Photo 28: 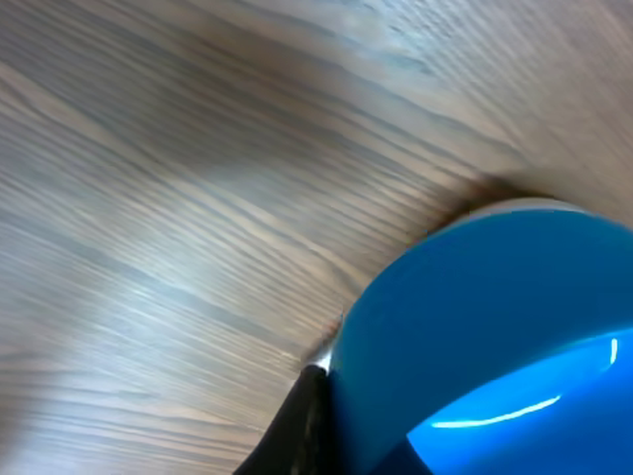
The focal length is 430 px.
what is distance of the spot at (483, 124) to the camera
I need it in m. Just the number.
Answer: 0.239
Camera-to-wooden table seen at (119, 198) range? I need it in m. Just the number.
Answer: 0.238
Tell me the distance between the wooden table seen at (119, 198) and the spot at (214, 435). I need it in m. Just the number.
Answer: 0.204
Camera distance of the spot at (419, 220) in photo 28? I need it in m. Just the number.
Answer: 0.265
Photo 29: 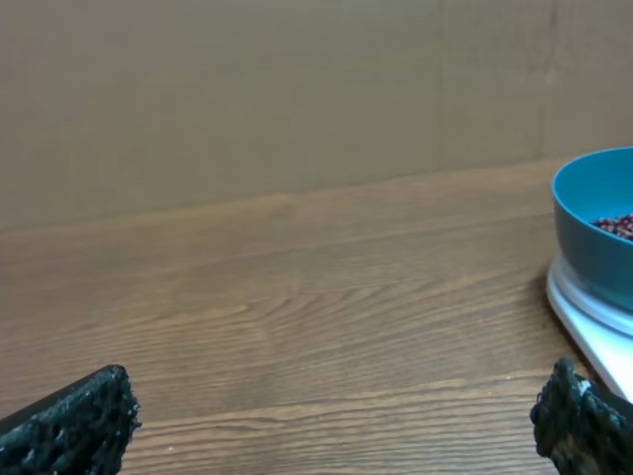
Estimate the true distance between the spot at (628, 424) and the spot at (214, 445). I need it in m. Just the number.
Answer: 0.265
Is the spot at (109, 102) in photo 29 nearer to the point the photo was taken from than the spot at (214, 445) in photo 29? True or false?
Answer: false
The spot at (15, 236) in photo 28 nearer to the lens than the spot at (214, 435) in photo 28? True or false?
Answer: true
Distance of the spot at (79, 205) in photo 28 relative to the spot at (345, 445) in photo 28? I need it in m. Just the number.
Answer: 0.222
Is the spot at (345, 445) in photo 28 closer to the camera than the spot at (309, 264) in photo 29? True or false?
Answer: true
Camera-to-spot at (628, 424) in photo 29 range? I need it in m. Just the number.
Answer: 0.066
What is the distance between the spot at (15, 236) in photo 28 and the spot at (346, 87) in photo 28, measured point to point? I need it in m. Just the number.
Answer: 0.197
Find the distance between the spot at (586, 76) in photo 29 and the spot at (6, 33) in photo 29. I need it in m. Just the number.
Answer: 0.728
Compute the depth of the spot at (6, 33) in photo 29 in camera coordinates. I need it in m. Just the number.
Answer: 0.528
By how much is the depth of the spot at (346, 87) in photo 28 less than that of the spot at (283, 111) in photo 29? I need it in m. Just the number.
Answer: 0.348
